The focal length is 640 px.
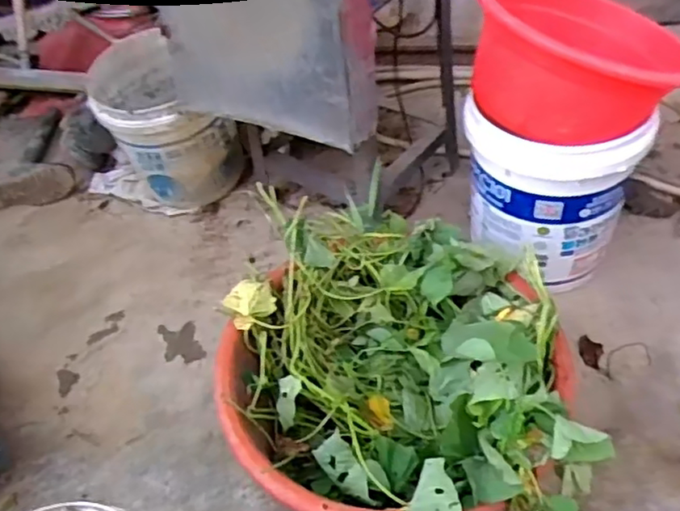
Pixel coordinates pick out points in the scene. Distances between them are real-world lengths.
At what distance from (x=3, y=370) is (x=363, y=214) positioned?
0.799 metres

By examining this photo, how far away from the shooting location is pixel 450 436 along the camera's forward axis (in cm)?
80.4

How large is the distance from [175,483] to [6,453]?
11.67 inches

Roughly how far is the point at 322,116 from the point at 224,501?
2.150 feet

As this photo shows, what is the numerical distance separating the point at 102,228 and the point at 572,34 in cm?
113.6

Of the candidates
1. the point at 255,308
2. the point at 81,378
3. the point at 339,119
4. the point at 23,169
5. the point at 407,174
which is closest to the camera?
the point at 255,308

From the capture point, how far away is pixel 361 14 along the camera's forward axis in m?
0.976

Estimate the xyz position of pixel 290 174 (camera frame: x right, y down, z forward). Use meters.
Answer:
(-0.114, -0.186, 1.473)

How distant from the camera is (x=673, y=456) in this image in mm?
1031

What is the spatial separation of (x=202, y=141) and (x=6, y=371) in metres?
0.622

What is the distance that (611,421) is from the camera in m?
1.077

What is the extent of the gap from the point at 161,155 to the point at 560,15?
0.870m

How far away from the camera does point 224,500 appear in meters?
1.046

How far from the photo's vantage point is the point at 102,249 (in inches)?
61.43

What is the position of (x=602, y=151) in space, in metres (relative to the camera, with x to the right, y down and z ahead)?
(0.420, -0.166, 1.029)

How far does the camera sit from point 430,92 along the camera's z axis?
1461 millimetres

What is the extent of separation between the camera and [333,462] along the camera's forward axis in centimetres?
86.3

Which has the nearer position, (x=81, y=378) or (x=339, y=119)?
(x=339, y=119)

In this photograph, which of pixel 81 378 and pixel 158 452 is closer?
pixel 158 452

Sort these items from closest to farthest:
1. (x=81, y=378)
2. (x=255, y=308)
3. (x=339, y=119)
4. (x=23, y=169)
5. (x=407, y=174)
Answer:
(x=255, y=308), (x=339, y=119), (x=81, y=378), (x=407, y=174), (x=23, y=169)

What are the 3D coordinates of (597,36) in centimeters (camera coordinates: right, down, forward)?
(44.1, -37.4, 110.3)

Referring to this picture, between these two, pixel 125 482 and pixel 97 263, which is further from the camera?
pixel 97 263

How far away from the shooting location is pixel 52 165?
1624 millimetres
